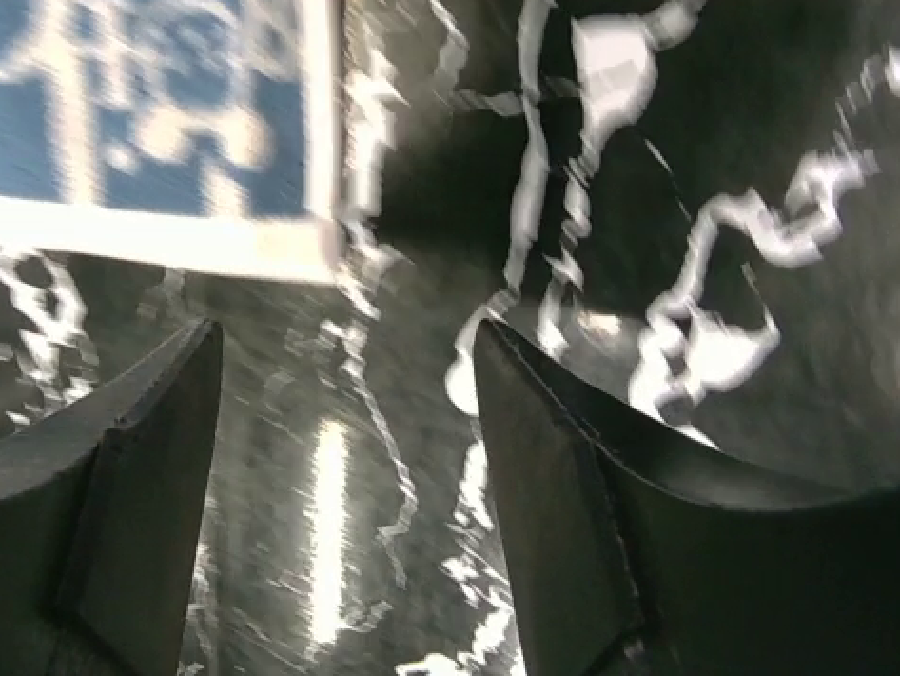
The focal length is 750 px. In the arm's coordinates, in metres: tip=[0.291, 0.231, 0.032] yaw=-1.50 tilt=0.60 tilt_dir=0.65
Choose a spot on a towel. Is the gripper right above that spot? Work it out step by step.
Towel: at (37, 0)
Going straight down, the gripper lands at: (385, 289)
Error right in the image: about -0.083 m
Error up in the image: about 0.063 m
Image right, in the arm's axes = (cos(yaw), sin(yaw)) = (cos(-1.50), sin(-1.50)) = (0.071, -0.997)
Image up, in the arm's axes = (-sin(yaw), cos(yaw)) = (0.997, 0.071)
Move = error right * image right + error up * image up = -0.083 * (0.071, -0.997) + 0.063 * (0.997, 0.071) = (0.057, 0.087) m
Target = tip + move = (0.291, 0.231) + (0.057, 0.087) = (0.348, 0.318) m
Length of the move = sqrt(0.057^2 + 0.087^2) = 0.104 m
Lined up (within 0.02 m)? 0.104 >= 0.02, so no
